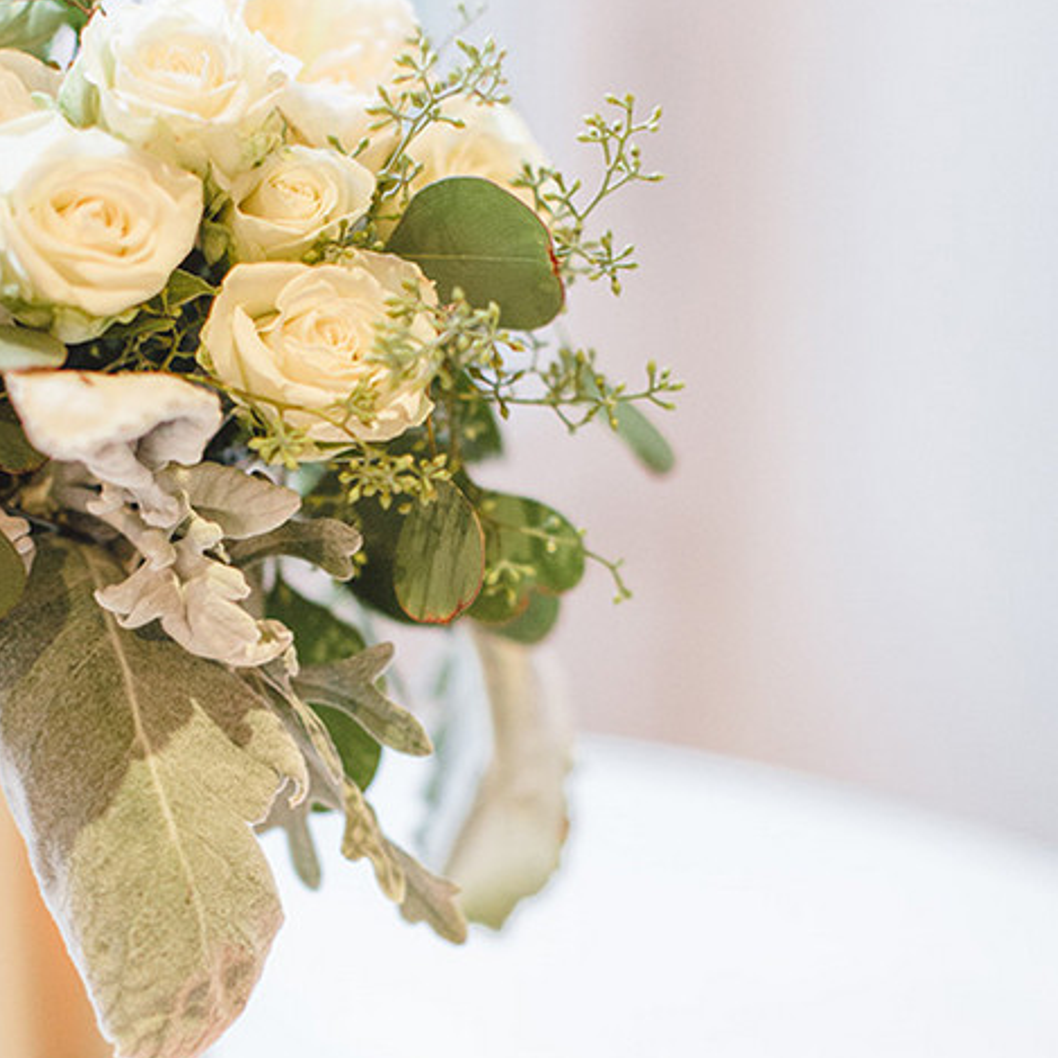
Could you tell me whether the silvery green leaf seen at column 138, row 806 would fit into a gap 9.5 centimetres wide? yes
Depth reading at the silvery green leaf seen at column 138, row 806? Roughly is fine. 71 centimetres
